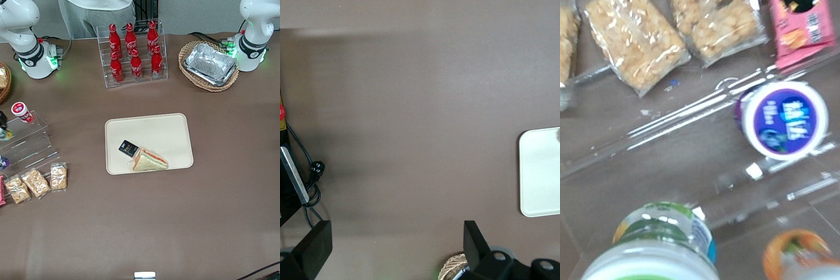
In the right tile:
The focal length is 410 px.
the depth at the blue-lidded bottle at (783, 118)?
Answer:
27.7 cm or so.
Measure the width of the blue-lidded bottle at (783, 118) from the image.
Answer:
Somewhere near 5.8 cm.
